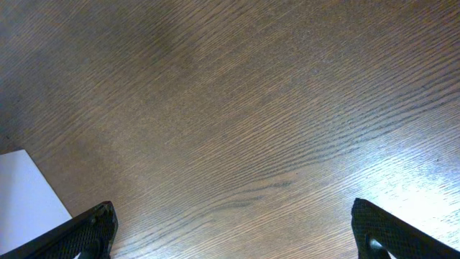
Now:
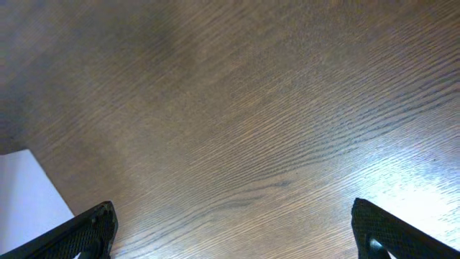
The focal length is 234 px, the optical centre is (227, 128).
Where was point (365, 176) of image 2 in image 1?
[367, 176]
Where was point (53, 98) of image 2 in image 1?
[49, 98]
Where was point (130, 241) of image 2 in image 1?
[129, 242]
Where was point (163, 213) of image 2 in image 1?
[161, 213]
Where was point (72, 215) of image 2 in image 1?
[70, 216]
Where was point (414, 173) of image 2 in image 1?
[417, 173]
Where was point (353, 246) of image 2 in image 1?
[353, 247]
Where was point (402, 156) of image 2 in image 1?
[405, 156]
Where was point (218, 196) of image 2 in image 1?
[217, 196]
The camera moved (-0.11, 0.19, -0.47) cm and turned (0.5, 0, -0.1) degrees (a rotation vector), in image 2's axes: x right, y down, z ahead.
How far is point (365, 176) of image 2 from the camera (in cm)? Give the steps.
Same point in image 1: (367, 176)
Lens distortion: small
Corrected for the turn = (367, 176) rotated by (-0.5, 0, 0.1) degrees = (367, 178)
Parallax in x = 367 - 365 = 2 px, too small to triangulate
Estimated depth ≈ 24.0 cm
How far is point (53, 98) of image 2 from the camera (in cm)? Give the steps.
Same point in image 1: (49, 98)
Lens distortion: small
Corrected for the turn = (49, 98) rotated by (-0.5, 0, 0.1) degrees = (49, 100)
Parallax in x = 49 - 53 = -4 px, too small to triangulate
Estimated depth ≈ 28.0 cm
